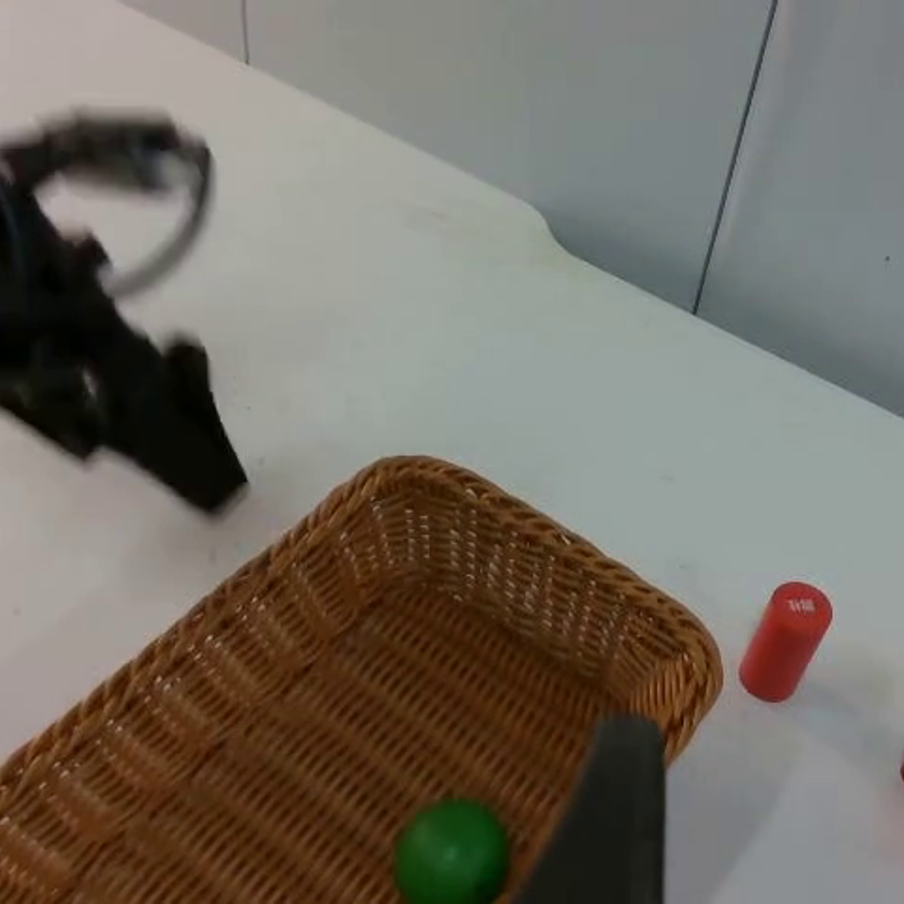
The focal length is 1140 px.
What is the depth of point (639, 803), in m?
0.097
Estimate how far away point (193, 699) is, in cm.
47.7
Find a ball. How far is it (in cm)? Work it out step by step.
Position in the image: (452, 854)
Endpoints: (396, 851), (509, 851)
Apparent size = 509 − 396 = 113 px
True size ≈ 4.3 cm
Distance from the camera = focal length × true size ÷ apparent size = 1140 × 4.3 ÷ 113 = 43.4 cm
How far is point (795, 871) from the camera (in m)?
0.503
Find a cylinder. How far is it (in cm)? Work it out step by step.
Position in the image: (786, 641)
Endpoints: (758, 629), (812, 656)
Apparent size = √((812 − 758)² + (656 − 629)²) = 60 px
True size ≈ 2.8 cm
Distance from the camera = focal length × true size ÷ apparent size = 1140 × 2.8 ÷ 60 = 53.2 cm
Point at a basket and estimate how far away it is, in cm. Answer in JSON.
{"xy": [464, 496], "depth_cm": 54.0}
